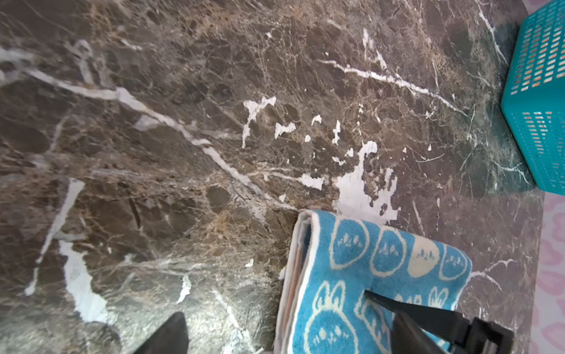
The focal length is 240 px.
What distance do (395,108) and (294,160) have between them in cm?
14.4

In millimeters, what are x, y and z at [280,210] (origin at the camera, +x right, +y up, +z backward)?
(-2, -25, -192)

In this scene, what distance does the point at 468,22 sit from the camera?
0.354 m

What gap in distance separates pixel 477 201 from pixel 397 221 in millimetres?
206

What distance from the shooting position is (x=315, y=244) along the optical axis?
0.179 metres

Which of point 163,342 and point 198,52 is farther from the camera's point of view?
point 198,52

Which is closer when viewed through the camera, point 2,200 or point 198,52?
point 2,200

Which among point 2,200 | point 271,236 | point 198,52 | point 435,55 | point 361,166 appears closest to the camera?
point 2,200

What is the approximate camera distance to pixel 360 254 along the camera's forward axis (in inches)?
8.15

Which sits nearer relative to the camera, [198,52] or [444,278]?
[198,52]

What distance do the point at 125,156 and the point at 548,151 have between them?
2.046 ft

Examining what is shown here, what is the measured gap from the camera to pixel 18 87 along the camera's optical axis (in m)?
0.118

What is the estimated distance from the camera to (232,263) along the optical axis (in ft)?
0.562

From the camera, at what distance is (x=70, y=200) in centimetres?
12.7

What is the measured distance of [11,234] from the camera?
11.6cm

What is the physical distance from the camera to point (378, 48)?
25.2cm

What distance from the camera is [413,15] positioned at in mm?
285

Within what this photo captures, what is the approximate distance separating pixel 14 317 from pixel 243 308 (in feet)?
0.390

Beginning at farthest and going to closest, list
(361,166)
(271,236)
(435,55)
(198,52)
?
1. (435,55)
2. (361,166)
3. (271,236)
4. (198,52)

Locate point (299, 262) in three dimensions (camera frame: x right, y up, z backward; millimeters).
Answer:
(14, -64, -194)

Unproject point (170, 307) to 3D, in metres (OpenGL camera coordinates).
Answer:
(-0.070, -0.076, -0.150)

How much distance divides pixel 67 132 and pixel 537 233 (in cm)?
81.6

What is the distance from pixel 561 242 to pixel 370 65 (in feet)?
2.356
